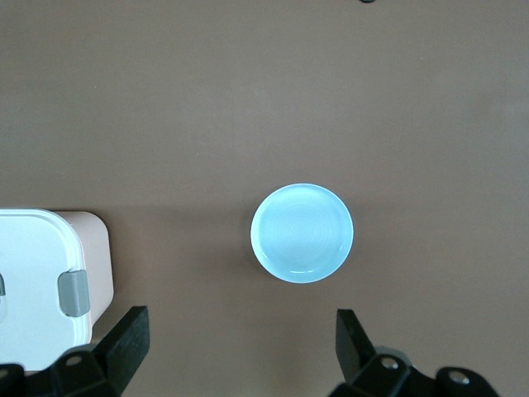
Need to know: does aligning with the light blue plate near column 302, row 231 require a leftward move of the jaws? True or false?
False.
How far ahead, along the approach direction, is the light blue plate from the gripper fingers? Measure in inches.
16.4in.
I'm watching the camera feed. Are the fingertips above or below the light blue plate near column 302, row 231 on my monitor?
Below.
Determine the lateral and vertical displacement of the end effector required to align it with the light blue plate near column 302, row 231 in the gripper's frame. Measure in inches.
Right by 3.1in, down by 1.9in.
